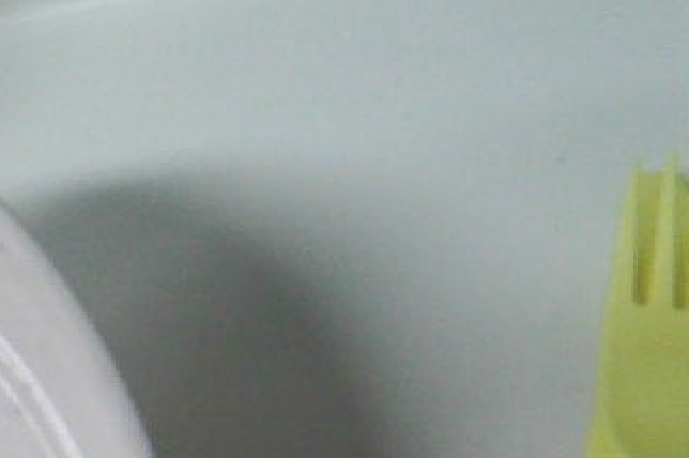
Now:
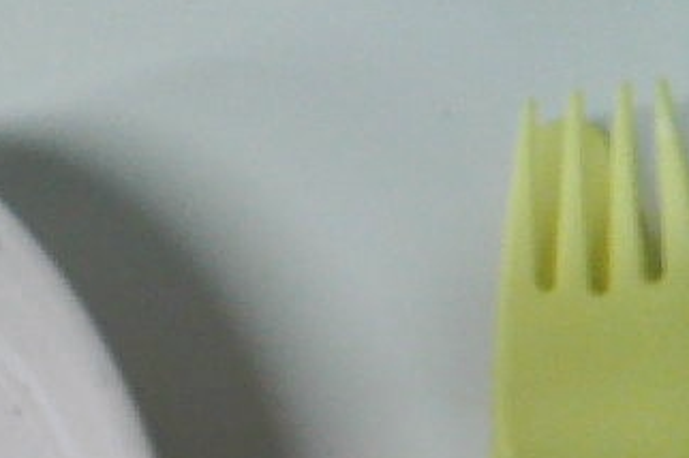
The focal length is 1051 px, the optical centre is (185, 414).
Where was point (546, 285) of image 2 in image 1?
[641, 301]
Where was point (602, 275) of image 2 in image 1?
[684, 295]
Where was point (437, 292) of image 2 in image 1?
[547, 301]
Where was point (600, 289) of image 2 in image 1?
[681, 306]
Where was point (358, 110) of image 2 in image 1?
[485, 152]
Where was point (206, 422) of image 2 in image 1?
[352, 394]
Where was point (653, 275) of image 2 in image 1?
out of view
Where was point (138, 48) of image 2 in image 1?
[295, 86]
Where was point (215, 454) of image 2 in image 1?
[359, 420]
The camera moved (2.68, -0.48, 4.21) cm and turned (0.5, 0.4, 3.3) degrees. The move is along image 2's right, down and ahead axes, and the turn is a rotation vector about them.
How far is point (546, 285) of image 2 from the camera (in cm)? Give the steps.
In image 1: (641, 301)
Lens distortion: small
Corrected for the turn = (641, 301) rotated by (-0.5, -0.4, -3.3) degrees = (625, 285)
Disparity in x = 625 - 546 = 79 px
Pixels from centre = 625 - 185 = 440 px
Depth = (focal length · move right - pixels from centre · move ahead) / disparity = (1051 · 2.68 - 440 · 4.21) / 79 = (2816.68 - 1852.4) / 79 = 964.28 / 79 = 12.2 cm
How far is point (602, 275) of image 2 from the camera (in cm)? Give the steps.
In image 1: (684, 295)
Lens distortion: small
Corrected for the turn = (684, 295) rotated by (-0.5, -0.4, -3.3) degrees = (667, 276)
Disparity in x = 667 - 602 = 65 px
Pixels from centre = 667 - 185 = 482 px
Depth = (focal length · move right - pixels from centre · move ahead) / disparity = (1051 · 2.68 - 482 · 4.21) / 65 = (2816.68 - 2029.22) / 65 = 787.46 / 65 = 12.1 cm
